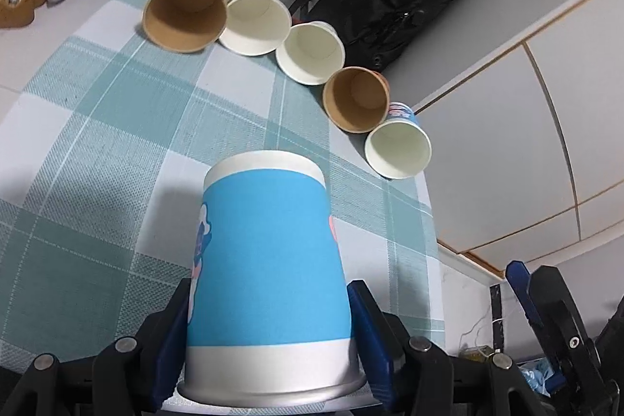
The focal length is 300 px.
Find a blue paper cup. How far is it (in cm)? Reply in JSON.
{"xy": [268, 271], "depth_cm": 8.4}
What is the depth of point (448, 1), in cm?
38.7
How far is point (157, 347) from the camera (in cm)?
7.3
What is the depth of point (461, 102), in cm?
43.1
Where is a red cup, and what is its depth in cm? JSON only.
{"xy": [186, 13], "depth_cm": 23.3}
